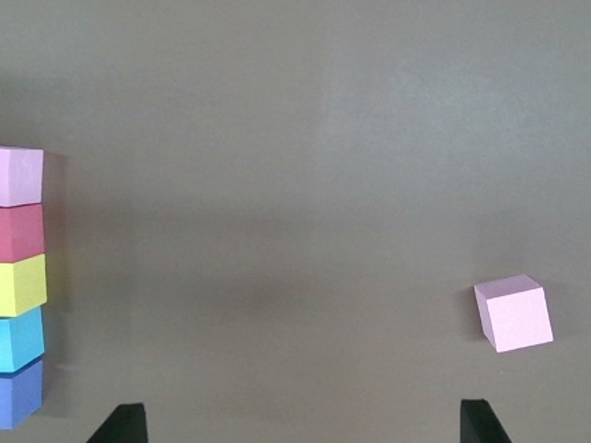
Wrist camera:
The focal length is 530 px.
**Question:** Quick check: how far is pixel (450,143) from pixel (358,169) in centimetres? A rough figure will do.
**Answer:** 11

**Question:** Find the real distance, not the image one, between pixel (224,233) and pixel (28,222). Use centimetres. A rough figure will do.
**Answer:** 22

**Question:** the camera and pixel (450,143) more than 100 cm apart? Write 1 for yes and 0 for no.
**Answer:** 0

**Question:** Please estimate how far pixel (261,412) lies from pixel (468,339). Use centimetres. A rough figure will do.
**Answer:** 26

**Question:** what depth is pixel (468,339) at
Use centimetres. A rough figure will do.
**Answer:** 61

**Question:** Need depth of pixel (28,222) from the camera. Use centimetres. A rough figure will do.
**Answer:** 62

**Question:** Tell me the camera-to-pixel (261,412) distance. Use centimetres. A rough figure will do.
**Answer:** 65

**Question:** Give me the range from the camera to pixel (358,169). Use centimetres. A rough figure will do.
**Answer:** 60

